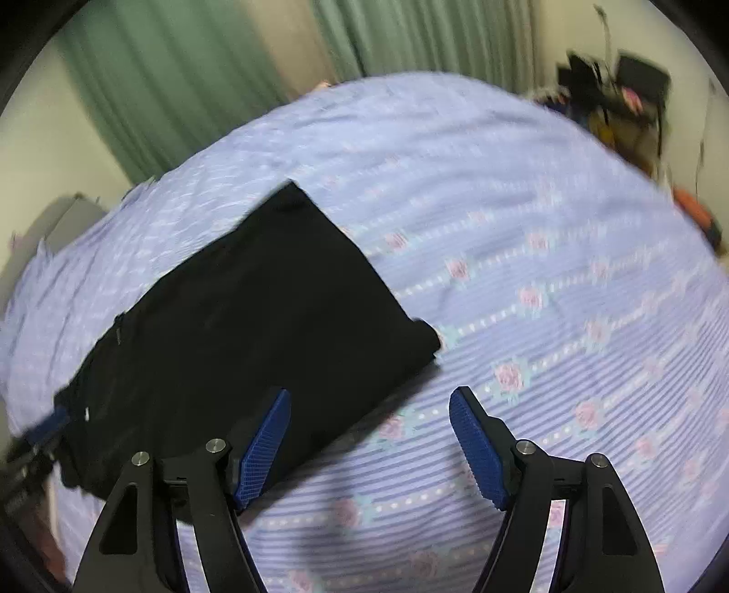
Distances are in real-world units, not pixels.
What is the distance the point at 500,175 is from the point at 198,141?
211.3cm

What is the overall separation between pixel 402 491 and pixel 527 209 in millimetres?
276

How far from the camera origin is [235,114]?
1409 millimetres

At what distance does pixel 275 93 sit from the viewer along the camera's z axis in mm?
1366

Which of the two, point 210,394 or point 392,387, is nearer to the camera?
point 392,387

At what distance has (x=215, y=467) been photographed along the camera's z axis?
0.199 feet

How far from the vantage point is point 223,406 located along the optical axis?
0.189 meters

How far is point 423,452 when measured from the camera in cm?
15.5

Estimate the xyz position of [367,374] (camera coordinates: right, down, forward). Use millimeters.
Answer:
(1, 38, 177)

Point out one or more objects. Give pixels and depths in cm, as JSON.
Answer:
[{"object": "pants", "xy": [255, 329], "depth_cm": 21.9}]

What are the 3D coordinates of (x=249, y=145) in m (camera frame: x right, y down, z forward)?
(-0.296, -0.426, 0.572)

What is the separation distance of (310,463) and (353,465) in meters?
0.029

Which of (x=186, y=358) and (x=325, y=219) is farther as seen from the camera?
(x=325, y=219)

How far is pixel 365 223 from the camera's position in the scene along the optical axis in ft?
0.896

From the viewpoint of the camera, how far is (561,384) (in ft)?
0.507

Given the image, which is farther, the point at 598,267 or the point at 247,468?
the point at 598,267

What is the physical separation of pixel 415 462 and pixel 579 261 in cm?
21.9

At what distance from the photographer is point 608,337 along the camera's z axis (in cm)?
16.0
